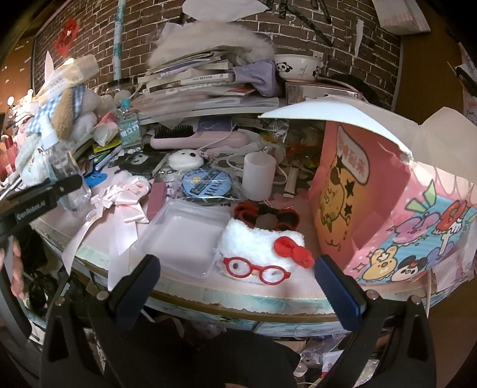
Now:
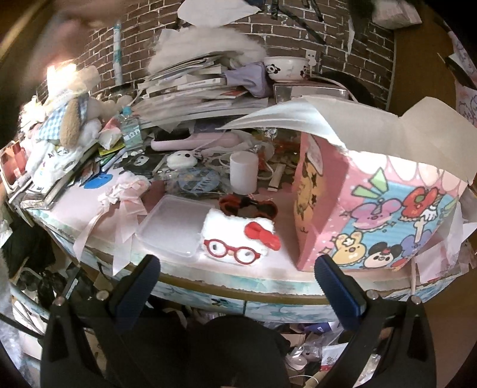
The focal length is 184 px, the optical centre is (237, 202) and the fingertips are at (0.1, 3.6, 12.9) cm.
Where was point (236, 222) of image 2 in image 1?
[263, 237]
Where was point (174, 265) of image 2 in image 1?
[184, 285]
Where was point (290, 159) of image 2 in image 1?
[302, 163]
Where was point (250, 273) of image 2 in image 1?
[274, 293]
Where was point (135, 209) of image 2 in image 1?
[133, 215]
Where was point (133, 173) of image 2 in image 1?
[131, 173]
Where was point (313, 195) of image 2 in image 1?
[347, 205]
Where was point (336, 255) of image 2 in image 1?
[368, 271]
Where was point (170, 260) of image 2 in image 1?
[179, 280]
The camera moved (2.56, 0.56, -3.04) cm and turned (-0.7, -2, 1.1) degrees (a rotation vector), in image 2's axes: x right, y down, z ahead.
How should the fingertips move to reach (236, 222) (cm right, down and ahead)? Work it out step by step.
Same point in image 1: (263, 237)
Lens distortion: small
With the camera's turn undone = (263, 237) rotated by (0.7, 2, -1.1) degrees = (270, 234)
Shift in x = 270 - 236 = 34 px
Pixels from centre = 270 - 237 = 33 px
Depth = (focal length × move right - pixels from centre × move ahead) / shift = (184 × 2.56 - 33 × (-3.04)) / 34 = (471.04 - (-100.32)) / 34 = 571.36 / 34 = 16.8 cm
Right of the camera = (x - centre x) × depth / focal length = (236 - 237) × 16.8 / 184 = -0.1 cm
Down from the camera = (y - centre y) × depth / focal length = (222 - 202) × 16.8 / 184 = 1.8 cm
From the fingertips = (right, down, depth) - fingertips = (-0.1, 1.8, 16.8) - (0.1, 3.6, 12.9) = (-0.2, -1.8, 3.9) cm
Between the fingers? no
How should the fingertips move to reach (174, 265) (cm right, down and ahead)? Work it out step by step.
Same point in image 1: (184, 285)
Lens distortion: large, but it has little effect on this depth
With the camera's turn undone = (184, 285) rotated by (0.7, 2, -1.1) degrees = (193, 282)
Shift in x = 193 - 174 = 19 px
Pixels from centre = 193 - 237 = -44 px
Depth = (focal length × move right - pixels from centre × move ahead) / shift = (184 × 2.56 - (-44) × (-3.04)) / 19 = (471.04 - 133.76) / 19 = 337.28 / 19 = 17.8 cm
Right of the camera ≈ -6.6 cm
Down from the camera ≈ 6.6 cm
From the fingertips = (right, down, depth) - fingertips = (-6.6, 6.6, 17.8) - (0.1, 3.6, 12.9) = (-6.7, 3.0, 4.9) cm
Between the fingers? no
